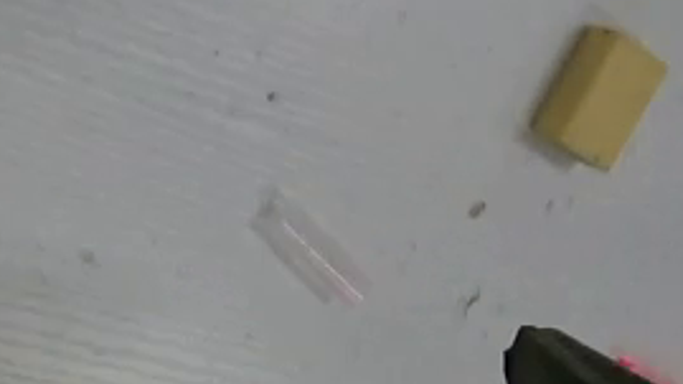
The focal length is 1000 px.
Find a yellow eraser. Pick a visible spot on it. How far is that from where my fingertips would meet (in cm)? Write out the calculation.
Where the fingertips would meet: pixel (212, 346), depth: about 14.9 cm
Yellow eraser: pixel (603, 90), depth: about 25.9 cm
Ahead = object depth - fingertip depth = 25.9 - 14.9 = 11.0 cm
Right of the fingertips: about 9.8 cm
Down from the fingertips: about -5.5 cm
Distance = sqrt(ahead^2 + right^2 + down^2) = sqrt(11.0^2 + 9.8^2 + (-5.5)^2) = 15.7 cm
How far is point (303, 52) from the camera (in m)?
0.235
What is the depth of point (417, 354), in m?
0.279
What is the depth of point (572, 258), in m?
0.289
